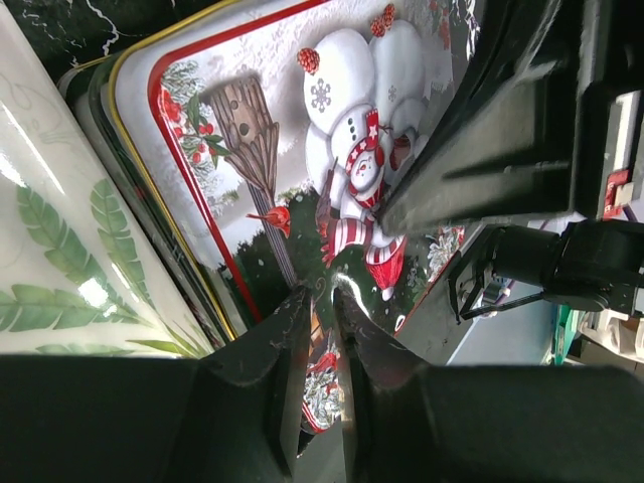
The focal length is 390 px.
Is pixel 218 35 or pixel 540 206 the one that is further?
pixel 540 206

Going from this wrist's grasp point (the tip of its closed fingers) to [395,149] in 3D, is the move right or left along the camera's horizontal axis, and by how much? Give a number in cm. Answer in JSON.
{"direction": "right", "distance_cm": 3.6}

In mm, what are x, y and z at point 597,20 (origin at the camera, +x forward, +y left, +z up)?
(127, -89, 73)

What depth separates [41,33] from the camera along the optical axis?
0.428ft

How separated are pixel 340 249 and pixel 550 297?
34.2 centimetres

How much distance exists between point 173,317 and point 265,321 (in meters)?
0.088

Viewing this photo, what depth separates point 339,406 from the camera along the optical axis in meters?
0.186

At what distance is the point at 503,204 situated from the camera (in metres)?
0.175

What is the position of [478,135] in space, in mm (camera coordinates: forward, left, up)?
(157, -62, 44)

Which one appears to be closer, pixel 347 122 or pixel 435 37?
pixel 347 122

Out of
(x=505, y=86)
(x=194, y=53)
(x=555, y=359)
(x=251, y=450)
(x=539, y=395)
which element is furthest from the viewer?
(x=555, y=359)

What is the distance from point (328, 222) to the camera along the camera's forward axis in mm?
157

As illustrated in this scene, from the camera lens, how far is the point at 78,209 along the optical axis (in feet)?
0.476

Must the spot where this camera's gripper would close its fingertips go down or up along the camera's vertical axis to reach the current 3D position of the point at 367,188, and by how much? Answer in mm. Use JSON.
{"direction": "up", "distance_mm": 44}

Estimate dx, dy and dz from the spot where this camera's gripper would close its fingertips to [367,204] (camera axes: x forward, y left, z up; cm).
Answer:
(2.6, -2.2, 3.7)

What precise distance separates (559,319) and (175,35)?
2.844ft

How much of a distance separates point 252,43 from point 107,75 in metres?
0.040

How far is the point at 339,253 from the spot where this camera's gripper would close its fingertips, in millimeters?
25

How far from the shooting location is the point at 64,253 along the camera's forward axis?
146 mm

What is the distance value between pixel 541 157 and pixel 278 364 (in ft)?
0.464

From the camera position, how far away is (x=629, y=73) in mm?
136

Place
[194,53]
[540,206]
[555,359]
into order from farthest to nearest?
1. [555,359]
2. [540,206]
3. [194,53]

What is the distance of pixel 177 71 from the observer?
98mm

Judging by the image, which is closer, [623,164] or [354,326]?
[354,326]

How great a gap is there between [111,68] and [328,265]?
0.100 meters

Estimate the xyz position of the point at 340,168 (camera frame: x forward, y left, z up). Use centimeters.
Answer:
(15.5, -0.7, 3.0)

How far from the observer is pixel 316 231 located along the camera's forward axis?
153 millimetres
